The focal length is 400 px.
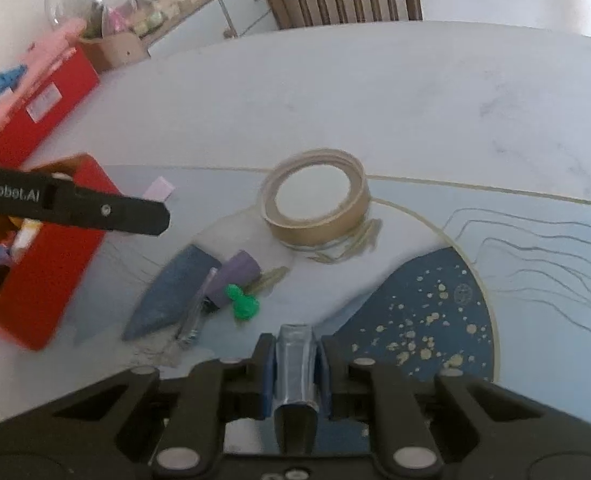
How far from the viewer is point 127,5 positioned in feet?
2.338

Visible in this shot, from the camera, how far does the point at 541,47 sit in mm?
342

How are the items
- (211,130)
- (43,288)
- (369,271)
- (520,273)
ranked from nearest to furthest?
(520,273)
(369,271)
(43,288)
(211,130)

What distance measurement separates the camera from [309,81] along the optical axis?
415mm

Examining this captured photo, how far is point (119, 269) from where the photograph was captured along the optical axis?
1.046ft

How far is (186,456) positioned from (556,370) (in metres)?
0.187

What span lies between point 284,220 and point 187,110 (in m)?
0.283

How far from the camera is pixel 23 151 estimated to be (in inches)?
23.87

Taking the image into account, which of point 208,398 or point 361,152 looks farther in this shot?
point 361,152

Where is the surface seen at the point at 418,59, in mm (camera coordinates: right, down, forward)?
(130, -192, 384)

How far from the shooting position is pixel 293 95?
40.6 cm

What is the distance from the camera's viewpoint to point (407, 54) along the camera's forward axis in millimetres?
396

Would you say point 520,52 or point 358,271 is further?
point 520,52

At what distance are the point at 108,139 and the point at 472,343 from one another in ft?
1.678

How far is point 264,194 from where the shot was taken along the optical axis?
28.3cm

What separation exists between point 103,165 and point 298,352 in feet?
1.410

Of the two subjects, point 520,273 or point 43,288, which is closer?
point 520,273

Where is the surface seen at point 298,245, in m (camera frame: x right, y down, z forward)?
(0.002, 0.004, 0.271)

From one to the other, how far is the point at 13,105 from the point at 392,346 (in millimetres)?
630

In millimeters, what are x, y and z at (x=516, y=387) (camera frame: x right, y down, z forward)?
(110, 72, 168)

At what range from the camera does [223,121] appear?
41.7cm

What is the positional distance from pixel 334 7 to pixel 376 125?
90.8 centimetres

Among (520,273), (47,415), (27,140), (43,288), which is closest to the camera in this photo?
(47,415)
